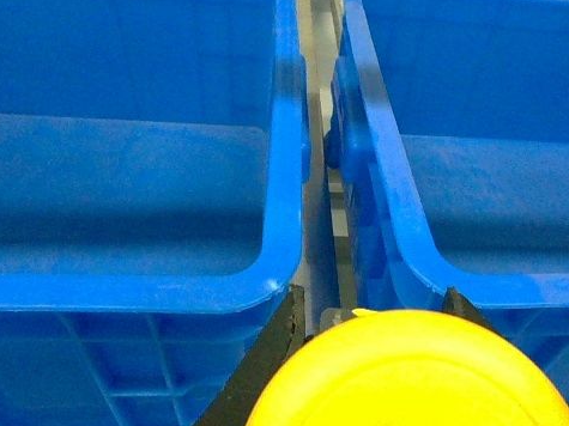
Q1. Compute the depth of the yellow button at (417, 397) in camera coordinates. Report lengths in inches. No need to be exact. Number only.
A1. 3

Q2. depth of pixel (403, 238)
Report lengths in inches. No need to be exact. Number only.
A2. 8

Q3. So how far away from us is pixel (170, 146) in this picture? Report lengths in inches. No need to be exact. Number only.
A3. 18

Q4. How much distance separates the camera from pixel (186, 418)? Report lengths in inches. No need to be exact. Number only.
A4. 10

Q5. Does pixel (107, 75) lie beyond 30 inches of the camera?
A5. No.

Q6. which one is more distant pixel (401, 17) or pixel (282, 114)
A6. pixel (401, 17)

Q7. Along the viewing direction, how far away is pixel (236, 123)? Report lengths in inches. No need to be exact. Number only.
A7. 19

Q8. In three-dimensional space, how far apart are pixel (170, 146) and pixel (403, 238)? Report lengths in inches. No need to be exact. Number only.
A8. 13

